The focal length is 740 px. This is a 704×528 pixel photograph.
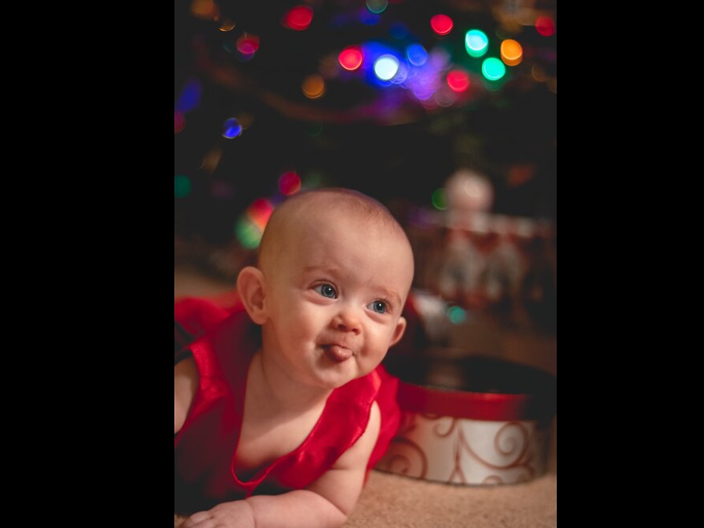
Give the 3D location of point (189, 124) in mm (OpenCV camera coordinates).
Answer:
(-267, -230, 1221)

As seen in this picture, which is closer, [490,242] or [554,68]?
[554,68]

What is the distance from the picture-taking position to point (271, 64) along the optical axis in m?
1.42

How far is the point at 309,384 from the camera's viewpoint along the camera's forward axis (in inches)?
33.7

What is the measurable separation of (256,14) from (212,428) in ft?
2.54

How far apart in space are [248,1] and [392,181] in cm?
41

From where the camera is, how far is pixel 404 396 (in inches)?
43.9

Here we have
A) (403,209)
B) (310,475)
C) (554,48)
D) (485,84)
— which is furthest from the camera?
(485,84)

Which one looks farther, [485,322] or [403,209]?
[485,322]

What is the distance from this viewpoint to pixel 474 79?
149 cm

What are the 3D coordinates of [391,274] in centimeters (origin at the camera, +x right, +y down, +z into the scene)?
(5, 1, 85)

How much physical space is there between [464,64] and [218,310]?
73cm

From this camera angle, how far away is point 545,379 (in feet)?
3.95

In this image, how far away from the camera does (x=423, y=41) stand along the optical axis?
1463 mm

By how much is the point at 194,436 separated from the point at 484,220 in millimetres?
1242

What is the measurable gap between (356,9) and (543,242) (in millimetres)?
846

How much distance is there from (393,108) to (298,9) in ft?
1.01

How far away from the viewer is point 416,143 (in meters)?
1.58

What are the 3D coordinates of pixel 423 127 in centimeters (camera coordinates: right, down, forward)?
(15, -29, 158)

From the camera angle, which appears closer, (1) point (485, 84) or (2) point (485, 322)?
(1) point (485, 84)

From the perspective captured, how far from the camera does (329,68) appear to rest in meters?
1.54

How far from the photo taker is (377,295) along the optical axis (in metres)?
0.84

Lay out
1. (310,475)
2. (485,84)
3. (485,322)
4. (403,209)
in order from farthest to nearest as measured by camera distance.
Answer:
(485,322)
(485,84)
(403,209)
(310,475)
